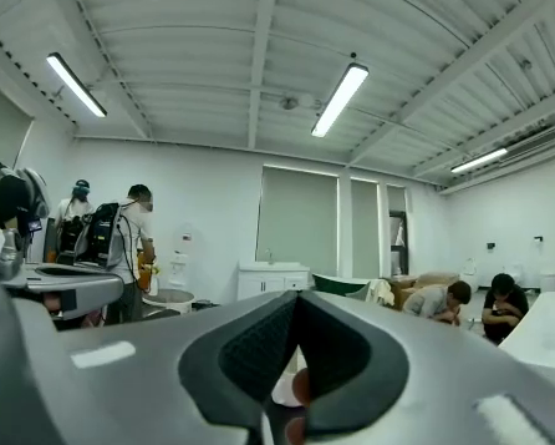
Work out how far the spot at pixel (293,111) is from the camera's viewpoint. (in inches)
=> Its depth is about 88.1 in.
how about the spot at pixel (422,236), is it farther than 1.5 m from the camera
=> Yes
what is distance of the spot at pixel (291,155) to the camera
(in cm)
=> Close to 310.2 cm.
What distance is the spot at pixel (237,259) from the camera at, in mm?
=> Estimated at 3005 mm.
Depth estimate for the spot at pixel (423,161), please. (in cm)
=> The spot at pixel (423,161) sits about 299.1 cm away.
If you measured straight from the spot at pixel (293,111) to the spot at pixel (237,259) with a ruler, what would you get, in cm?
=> It's about 235.9 cm.
